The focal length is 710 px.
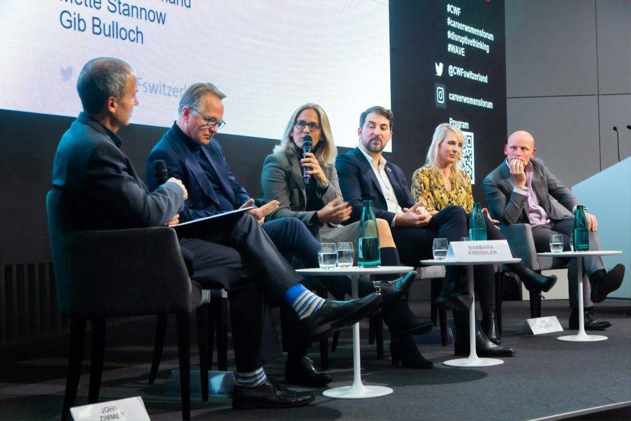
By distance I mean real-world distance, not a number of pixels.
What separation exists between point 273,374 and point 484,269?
1.08 meters

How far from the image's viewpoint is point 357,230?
3.17 m

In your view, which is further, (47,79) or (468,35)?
(468,35)

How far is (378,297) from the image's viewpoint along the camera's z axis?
2189 millimetres

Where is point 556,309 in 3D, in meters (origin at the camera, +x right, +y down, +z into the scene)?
(1.91, 0.79, 5.64)

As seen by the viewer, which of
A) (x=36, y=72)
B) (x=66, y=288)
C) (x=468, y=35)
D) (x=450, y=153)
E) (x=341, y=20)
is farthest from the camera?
(x=468, y=35)

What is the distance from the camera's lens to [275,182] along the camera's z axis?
3.27 metres

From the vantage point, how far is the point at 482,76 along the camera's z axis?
22.5 feet

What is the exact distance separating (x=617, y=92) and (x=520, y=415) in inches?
246

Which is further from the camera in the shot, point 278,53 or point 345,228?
point 278,53

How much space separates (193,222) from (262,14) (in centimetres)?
237

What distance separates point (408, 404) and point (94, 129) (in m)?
1.32

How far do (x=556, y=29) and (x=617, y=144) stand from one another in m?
1.38

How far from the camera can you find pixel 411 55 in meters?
5.90

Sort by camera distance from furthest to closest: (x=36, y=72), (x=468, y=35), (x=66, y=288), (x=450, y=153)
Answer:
(x=468, y=35)
(x=450, y=153)
(x=36, y=72)
(x=66, y=288)

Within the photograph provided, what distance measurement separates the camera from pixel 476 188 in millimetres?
6672

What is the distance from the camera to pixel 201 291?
91.5 inches

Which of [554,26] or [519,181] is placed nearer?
[519,181]

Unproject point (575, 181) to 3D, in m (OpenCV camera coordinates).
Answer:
(2.76, -0.31, 7.52)

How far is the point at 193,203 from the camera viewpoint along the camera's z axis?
2.71m

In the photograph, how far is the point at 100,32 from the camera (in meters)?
3.33

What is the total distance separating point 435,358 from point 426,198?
97 cm

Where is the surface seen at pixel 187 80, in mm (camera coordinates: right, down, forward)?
(-679, -688, 3756)
